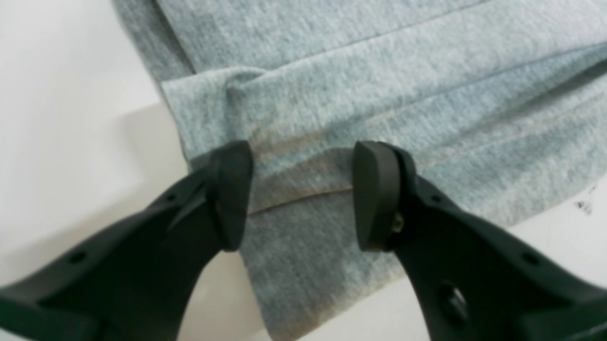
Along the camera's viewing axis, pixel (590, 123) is 13.0 cm out.
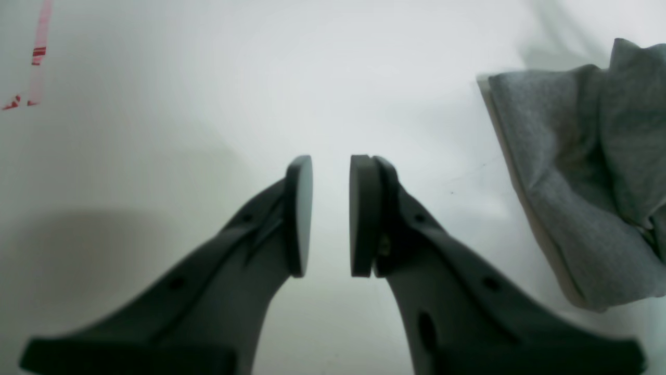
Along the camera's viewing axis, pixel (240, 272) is 7.0 cm out.
